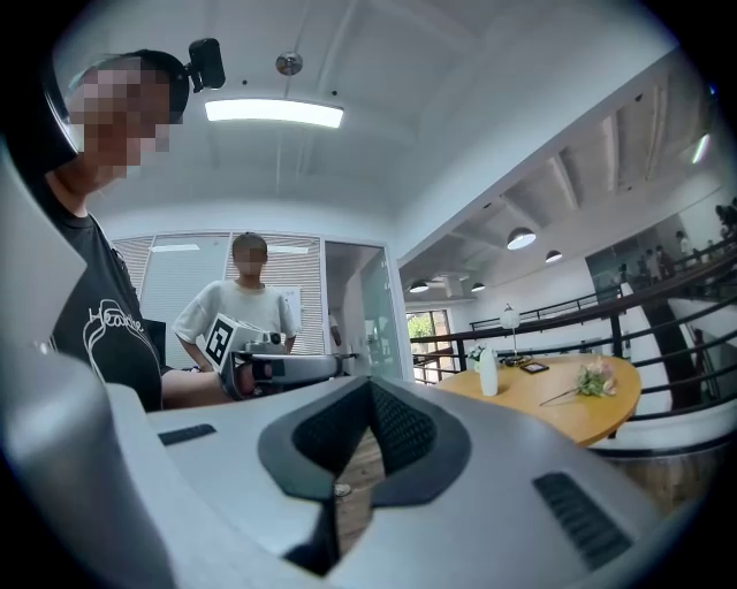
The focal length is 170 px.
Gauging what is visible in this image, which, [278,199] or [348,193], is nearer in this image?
[278,199]

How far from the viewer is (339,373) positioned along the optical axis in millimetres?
191

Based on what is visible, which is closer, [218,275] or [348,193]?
[218,275]

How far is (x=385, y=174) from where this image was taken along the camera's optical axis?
2.330 m

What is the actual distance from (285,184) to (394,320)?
87.28 inches

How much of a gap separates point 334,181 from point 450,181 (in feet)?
5.253

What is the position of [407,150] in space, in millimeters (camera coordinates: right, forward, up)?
(505, 1945, 1931)

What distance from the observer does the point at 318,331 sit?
1.608 m

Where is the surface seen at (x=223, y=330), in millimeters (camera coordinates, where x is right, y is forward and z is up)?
(-201, 195, -54)

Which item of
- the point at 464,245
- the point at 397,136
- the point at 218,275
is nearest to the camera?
the point at 218,275

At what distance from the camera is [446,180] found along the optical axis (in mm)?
1492

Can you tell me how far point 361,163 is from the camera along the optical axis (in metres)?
2.123

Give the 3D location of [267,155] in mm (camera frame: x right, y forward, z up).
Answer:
(-1336, 1730, 1786)

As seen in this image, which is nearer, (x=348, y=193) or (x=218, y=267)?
(x=218, y=267)

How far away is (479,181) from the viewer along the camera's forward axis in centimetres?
115.0

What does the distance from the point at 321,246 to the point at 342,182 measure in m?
1.176

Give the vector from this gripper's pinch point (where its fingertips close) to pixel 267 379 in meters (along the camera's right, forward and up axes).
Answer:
(-0.118, 0.075, -0.054)

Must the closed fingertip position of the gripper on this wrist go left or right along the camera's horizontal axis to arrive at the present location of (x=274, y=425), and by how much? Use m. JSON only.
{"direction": "left", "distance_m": 0.027}

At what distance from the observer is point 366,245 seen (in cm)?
212.9

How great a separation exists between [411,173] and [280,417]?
8.494 feet

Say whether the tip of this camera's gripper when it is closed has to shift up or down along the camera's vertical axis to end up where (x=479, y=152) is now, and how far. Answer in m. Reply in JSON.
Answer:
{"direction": "up", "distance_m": 1.256}

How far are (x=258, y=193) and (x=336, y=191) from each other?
3.356 ft

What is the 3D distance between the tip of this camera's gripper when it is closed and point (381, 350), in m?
2.217

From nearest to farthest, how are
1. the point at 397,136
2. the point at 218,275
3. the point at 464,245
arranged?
1. the point at 218,275
2. the point at 397,136
3. the point at 464,245

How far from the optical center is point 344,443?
7.6cm

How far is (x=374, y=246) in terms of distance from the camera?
2184 mm

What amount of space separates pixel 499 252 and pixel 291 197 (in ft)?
19.318
